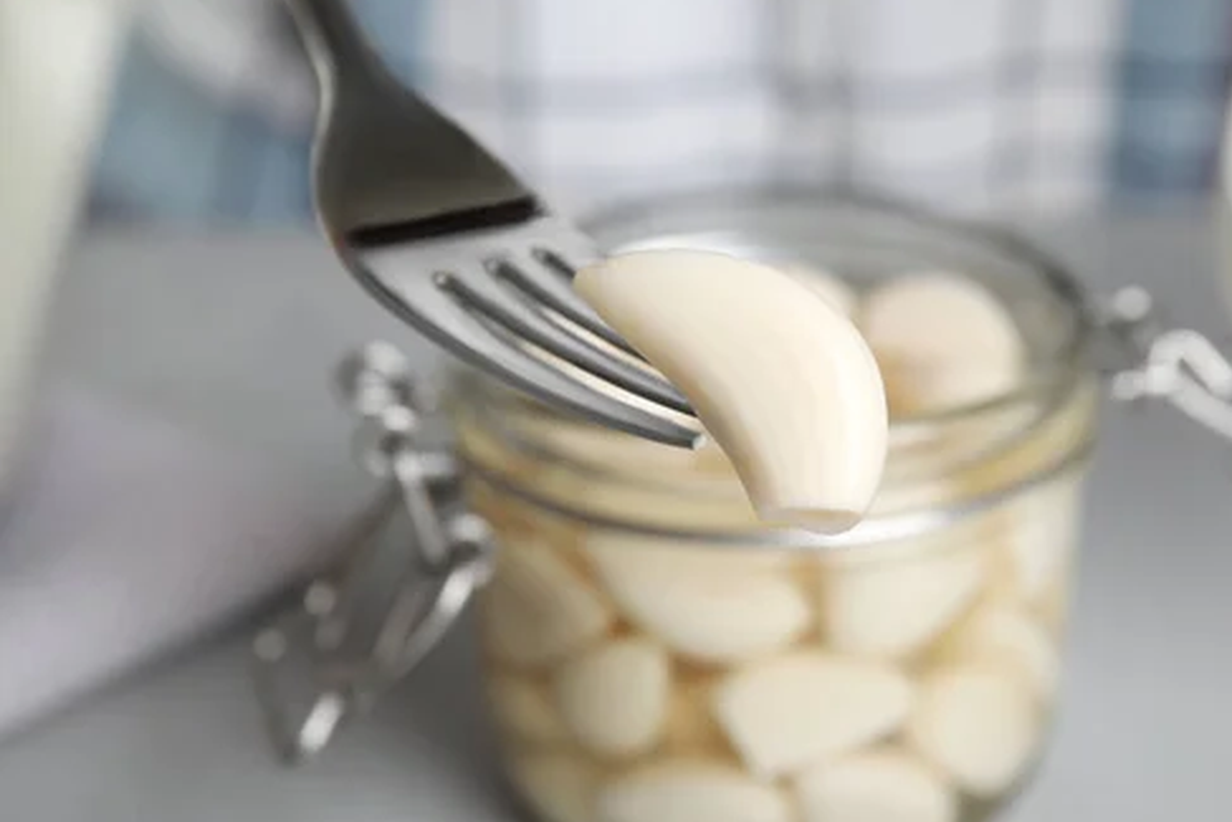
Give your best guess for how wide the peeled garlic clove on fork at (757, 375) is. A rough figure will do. Approx. 16 millimeters
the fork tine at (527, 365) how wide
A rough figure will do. Approx. 3 millimeters
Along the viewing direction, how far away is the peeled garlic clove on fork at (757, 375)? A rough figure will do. Approx. 281 millimeters
